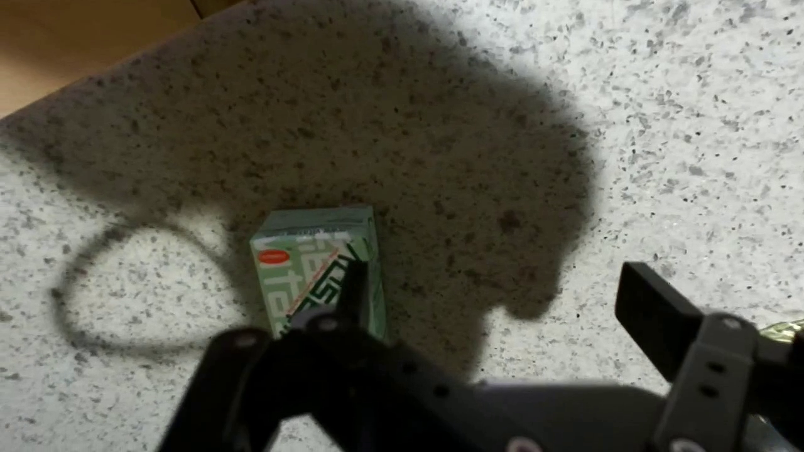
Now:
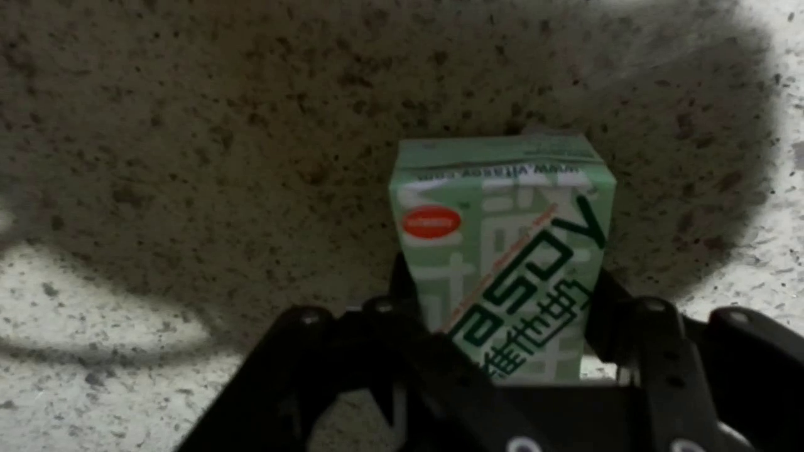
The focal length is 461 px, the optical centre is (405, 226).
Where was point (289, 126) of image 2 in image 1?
[215, 198]
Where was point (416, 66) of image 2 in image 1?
[287, 169]
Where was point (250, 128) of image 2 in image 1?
[192, 197]
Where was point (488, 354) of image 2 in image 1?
hidden
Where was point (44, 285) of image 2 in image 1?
[53, 289]
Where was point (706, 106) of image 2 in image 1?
[448, 197]
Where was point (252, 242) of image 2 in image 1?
[193, 264]
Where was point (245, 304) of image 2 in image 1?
[188, 305]
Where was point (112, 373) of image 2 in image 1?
[94, 351]
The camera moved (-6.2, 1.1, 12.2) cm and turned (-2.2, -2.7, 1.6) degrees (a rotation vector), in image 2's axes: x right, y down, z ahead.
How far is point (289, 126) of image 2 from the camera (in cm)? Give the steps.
Match in image 1: (215, 198)
Lens distortion: small
With the camera's turn undone = (215, 198) rotated by (2.2, 2.7, -1.6) degrees = (239, 186)
Shift in y = 186 - 126 = 60 px
Pixels from centre = 186 - 226 = -40 px
Depth = (focal length * move down - pixels from centre * move ahead) / shift = (461 * 1.1 - (-40) * 12.2) / 60 = (507.1 - (-488)) / 60 = 995.1 / 60 = 16.6 cm
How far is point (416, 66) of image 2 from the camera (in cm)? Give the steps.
Match in image 1: (287, 169)
Lens distortion: small
With the camera's turn undone = (287, 169) rotated by (2.2, 2.7, -1.6) degrees = (308, 155)
Shift in x = 308 - 416 = -108 px
Pixels from centre = 308 - 405 = -97 px
Depth = (focal length * move right - pixels from centre * move ahead) / shift = (461 * (-6.2) - (-97) * 12.2) / (-108) = (-2858.2 - (-1183.4)) / (-108) = -1674.8 / (-108) = 15.5 cm
